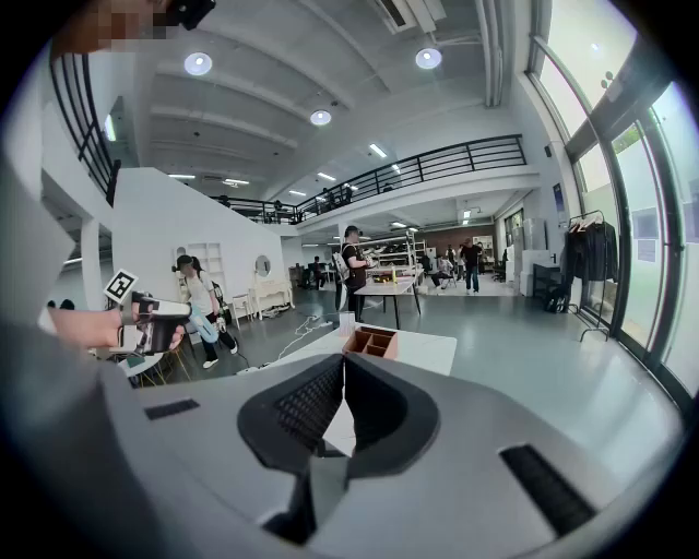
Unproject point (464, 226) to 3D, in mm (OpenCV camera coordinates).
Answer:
(4417, -1873, 5381)

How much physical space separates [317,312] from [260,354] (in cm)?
175.1

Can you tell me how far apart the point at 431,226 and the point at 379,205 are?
9.791ft

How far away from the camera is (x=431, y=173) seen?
3441 mm

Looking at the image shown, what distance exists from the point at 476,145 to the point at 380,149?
3885mm

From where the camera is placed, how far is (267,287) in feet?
12.871

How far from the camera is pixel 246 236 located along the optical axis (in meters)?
3.677

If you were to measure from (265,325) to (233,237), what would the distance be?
218.6 centimetres

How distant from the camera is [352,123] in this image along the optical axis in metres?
4.056

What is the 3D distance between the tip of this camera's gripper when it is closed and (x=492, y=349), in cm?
237.1

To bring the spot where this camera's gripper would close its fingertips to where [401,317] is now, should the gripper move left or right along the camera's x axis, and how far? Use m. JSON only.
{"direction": "right", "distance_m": 1.016}

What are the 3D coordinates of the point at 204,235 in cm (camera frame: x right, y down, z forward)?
(-301.3, -85.4, 278.2)

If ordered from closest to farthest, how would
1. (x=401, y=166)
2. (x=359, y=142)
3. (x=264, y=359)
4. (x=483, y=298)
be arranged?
1. (x=264, y=359)
2. (x=483, y=298)
3. (x=401, y=166)
4. (x=359, y=142)

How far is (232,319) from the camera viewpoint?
3.392 metres

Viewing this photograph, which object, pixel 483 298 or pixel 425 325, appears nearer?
pixel 425 325

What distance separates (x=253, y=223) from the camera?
3853 millimetres

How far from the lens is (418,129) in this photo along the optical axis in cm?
335.4

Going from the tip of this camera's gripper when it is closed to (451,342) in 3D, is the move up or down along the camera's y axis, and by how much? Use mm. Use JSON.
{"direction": "down", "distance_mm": 270}

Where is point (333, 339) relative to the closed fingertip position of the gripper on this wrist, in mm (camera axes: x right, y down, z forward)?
(-78, 315, 818)

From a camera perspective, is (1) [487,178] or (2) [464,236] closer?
(1) [487,178]

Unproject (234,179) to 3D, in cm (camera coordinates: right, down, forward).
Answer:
(-492.1, -416.5, 571.4)

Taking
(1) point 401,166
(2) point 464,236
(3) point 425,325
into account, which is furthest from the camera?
(2) point 464,236

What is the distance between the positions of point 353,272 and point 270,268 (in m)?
2.851

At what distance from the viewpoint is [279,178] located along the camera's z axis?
6.426 metres

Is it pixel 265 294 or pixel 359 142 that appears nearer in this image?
pixel 265 294

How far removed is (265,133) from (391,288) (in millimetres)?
6043

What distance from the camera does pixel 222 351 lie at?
216.9 centimetres
